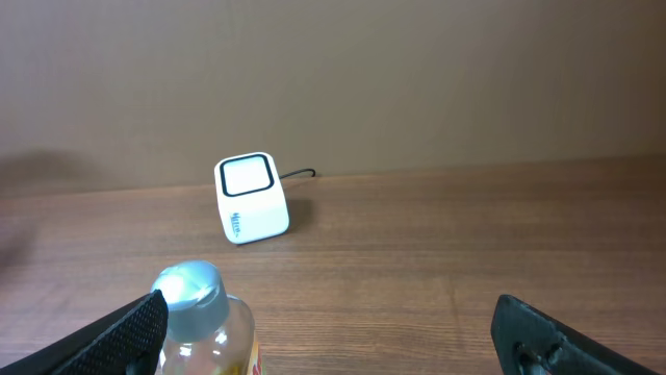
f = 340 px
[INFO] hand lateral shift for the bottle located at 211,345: 5 cm left
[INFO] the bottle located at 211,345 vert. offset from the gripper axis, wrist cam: 6 cm down
